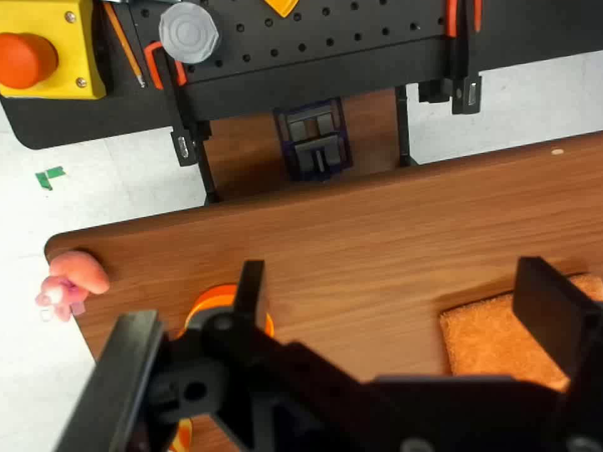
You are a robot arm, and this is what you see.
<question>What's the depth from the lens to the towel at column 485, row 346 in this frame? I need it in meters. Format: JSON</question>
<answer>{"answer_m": 0.521}</answer>
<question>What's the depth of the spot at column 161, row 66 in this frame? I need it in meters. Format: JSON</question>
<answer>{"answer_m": 0.407}</answer>
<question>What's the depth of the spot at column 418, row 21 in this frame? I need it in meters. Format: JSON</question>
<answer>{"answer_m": 0.417}</answer>
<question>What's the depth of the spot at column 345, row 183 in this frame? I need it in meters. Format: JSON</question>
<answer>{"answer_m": 0.457}</answer>
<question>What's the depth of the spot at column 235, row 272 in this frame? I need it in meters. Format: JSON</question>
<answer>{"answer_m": 0.483}</answer>
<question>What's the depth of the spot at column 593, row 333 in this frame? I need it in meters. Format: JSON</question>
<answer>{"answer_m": 0.108}</answer>
